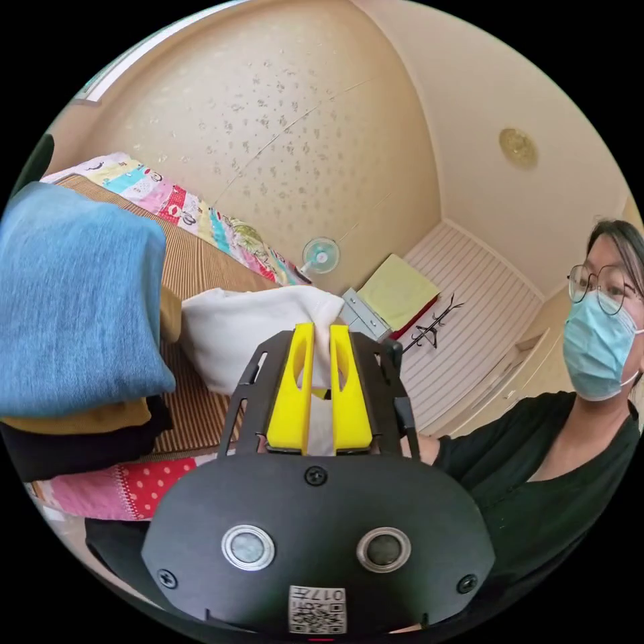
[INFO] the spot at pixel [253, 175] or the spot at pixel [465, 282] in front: the spot at pixel [253, 175]
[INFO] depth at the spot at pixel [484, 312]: 2.18 meters
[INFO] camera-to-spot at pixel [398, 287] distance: 2.53 meters
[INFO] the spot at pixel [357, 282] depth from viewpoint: 2.71 meters
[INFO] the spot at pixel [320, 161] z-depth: 1.28 meters
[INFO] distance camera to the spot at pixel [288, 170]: 1.22 meters
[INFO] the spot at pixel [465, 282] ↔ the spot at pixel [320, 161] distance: 2.58 meters
